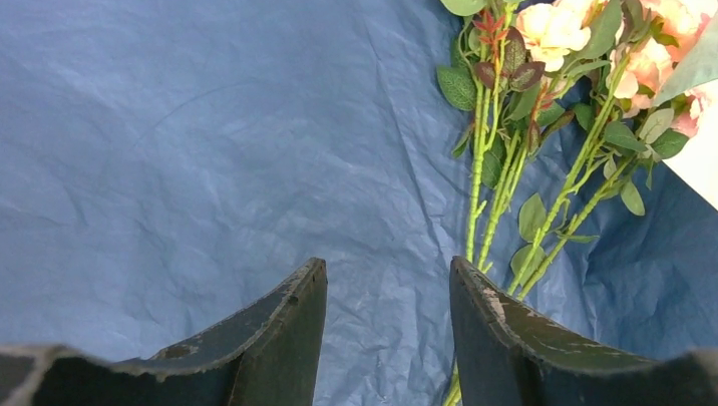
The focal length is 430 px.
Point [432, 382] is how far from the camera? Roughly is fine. 32 cm
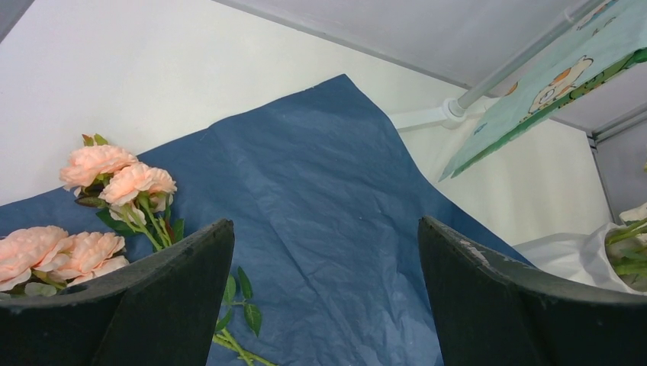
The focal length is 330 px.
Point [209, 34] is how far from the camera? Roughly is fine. 55 cm
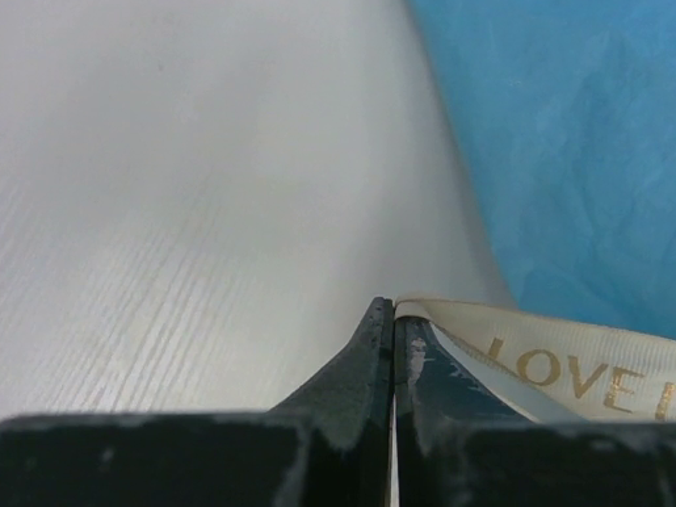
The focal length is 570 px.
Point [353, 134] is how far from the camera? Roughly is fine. 29 cm
